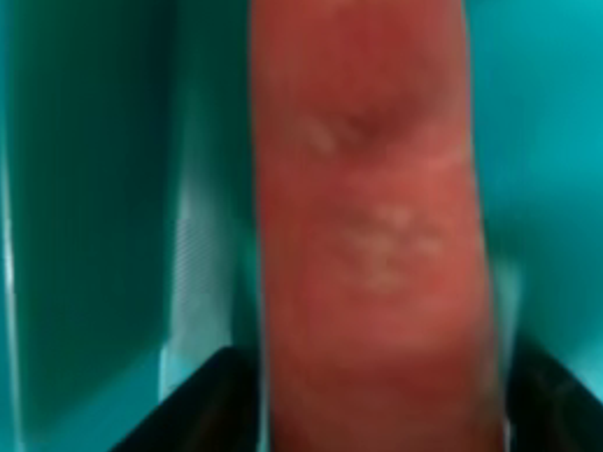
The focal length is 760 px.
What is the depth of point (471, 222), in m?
0.08
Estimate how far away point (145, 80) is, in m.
0.09
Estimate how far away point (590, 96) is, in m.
0.09
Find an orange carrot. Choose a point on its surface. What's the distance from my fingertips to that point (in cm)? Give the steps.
Where the fingertips would meet: at (381, 386), depth ≈ 9.5 cm
Orange carrot: at (378, 325), depth ≈ 7.4 cm
Ahead = object depth − fingertip depth = 7.4 − 9.5 = -2.1 cm
Right of the fingertips ≈ 0.0 cm
Down from the fingertips ≈ -1.4 cm
Straight-line distance = √(ahead² + right² + down²) = √((-2.1)² + 0.0² + (-1.4)²) = 2.5 cm
